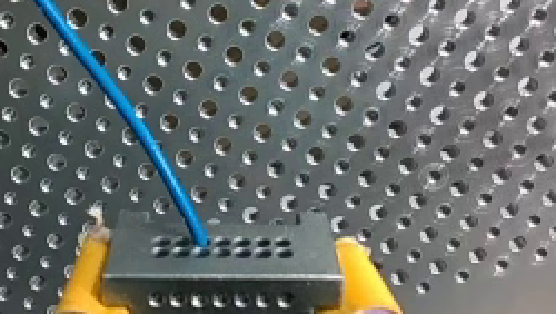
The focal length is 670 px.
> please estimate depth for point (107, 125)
about 31.7 cm
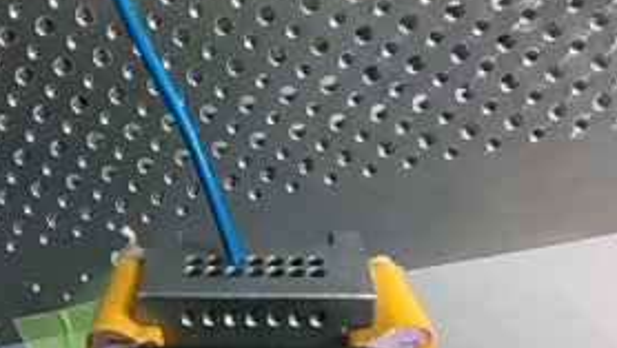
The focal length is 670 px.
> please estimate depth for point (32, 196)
about 34.4 cm
